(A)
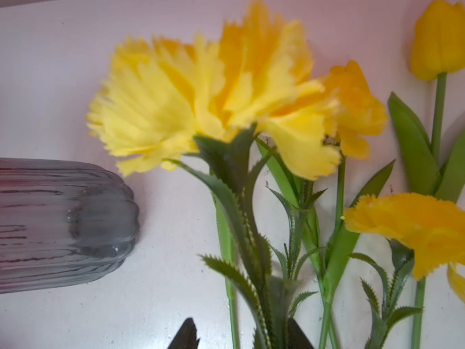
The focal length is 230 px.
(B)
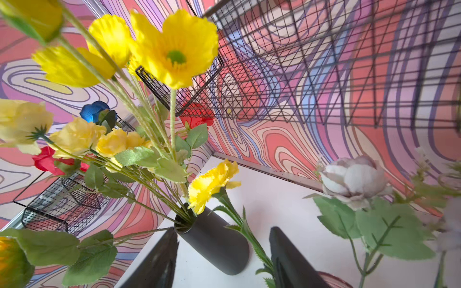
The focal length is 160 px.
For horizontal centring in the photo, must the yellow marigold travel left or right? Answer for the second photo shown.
Right.

